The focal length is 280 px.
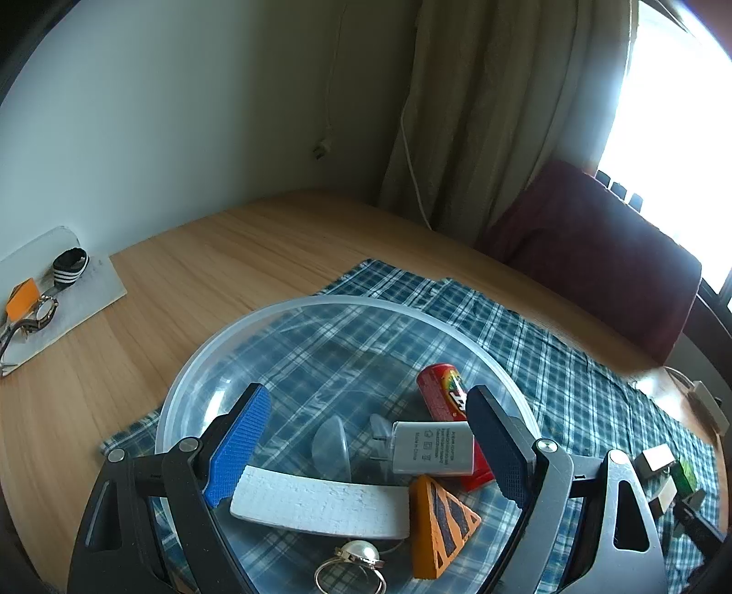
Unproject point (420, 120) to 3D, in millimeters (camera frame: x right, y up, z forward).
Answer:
(131, 448, 554)

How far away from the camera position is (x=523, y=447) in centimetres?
6.8

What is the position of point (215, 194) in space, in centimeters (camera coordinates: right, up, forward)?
(-24.4, 18.4, 38.2)

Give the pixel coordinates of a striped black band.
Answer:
(69, 266)

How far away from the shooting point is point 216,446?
6.9 cm

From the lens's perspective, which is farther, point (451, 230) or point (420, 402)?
point (451, 230)

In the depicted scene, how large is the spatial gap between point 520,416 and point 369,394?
0.349 feet

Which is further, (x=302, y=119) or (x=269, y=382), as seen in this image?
(x=302, y=119)

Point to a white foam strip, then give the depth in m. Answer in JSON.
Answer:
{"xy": [320, 505], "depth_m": 0.110}

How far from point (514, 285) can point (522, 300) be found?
0.044 metres

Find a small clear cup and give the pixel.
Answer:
[331, 446]

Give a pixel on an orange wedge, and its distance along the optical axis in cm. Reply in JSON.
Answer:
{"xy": [438, 525], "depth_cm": 9.9}

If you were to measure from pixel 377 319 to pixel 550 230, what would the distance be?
1.436 feet

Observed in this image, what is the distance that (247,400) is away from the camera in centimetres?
9.4

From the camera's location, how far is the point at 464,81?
18.00 inches

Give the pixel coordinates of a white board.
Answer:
(87, 301)

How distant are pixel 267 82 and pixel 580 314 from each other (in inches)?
26.10

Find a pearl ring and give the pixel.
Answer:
[354,564]

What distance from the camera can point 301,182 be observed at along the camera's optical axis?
1.719 ft

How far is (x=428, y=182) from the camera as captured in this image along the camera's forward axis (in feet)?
2.047

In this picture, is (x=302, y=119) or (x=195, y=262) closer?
(x=195, y=262)

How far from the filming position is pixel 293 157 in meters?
0.475

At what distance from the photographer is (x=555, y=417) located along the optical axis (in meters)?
0.196
